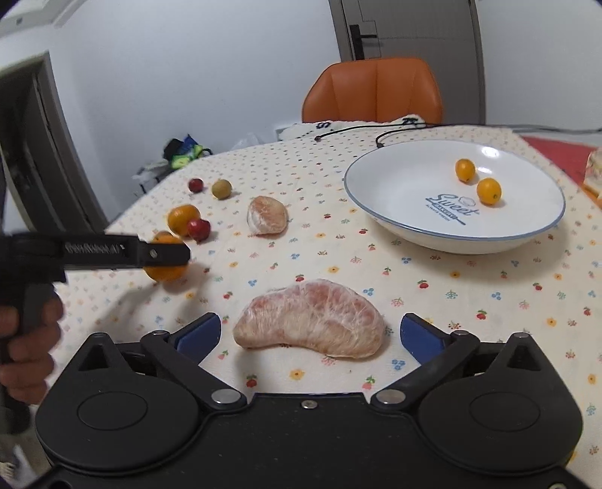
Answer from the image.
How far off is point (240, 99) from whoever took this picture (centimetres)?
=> 161.1
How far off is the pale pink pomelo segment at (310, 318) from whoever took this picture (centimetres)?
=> 15.4
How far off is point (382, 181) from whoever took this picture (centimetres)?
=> 27.3
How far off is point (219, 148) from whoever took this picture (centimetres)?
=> 183.9
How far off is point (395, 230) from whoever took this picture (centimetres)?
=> 18.3
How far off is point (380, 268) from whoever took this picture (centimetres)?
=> 19.7
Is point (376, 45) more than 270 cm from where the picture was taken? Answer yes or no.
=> No.
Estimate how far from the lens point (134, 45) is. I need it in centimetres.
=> 137.0
